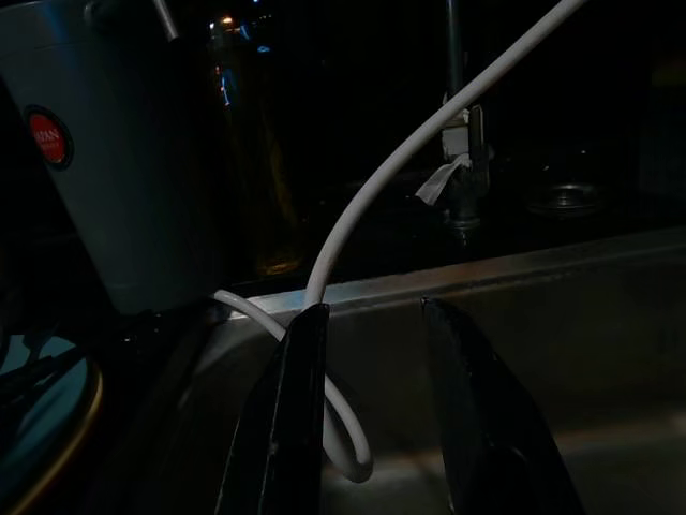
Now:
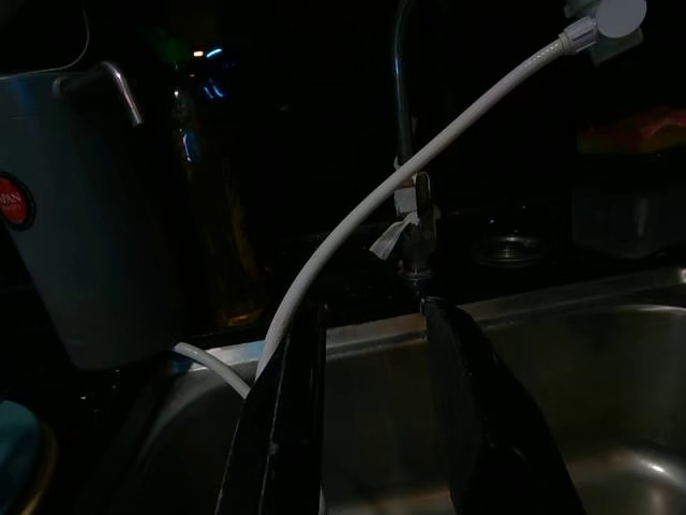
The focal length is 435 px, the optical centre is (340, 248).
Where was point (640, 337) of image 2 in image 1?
out of view
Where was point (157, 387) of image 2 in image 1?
[197, 333]
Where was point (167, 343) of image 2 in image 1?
[207, 290]
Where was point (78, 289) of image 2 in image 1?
[118, 231]
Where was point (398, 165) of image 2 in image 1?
[445, 102]
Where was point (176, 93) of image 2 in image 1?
[211, 26]
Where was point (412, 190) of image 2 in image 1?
[463, 130]
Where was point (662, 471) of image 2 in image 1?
out of view
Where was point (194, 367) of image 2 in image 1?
[234, 315]
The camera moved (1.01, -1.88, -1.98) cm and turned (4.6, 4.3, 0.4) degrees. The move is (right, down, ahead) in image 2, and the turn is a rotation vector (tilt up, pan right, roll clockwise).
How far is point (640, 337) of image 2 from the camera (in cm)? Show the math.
In image 1: out of view, so can't triangulate
Estimated depth ≈ 42.6 cm
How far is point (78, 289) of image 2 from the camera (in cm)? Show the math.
In image 1: (118, 231)
Lens distortion: small
With the camera's turn undone = (118, 231) rotated by (-4.6, -4.3, -0.4) degrees = (75, 268)
Shift in y = 268 - 289 = -21 px
Pixels from centre = 268 - 248 = 20 px
Depth = (focal length * move down - pixels from centre * move ahead) / shift = (435 * (-1.88) - 20 * (-1.98)) / (-21) = (-817.8 - (-39.6)) / (-21) = -778.2 / (-21) = 37.1 cm
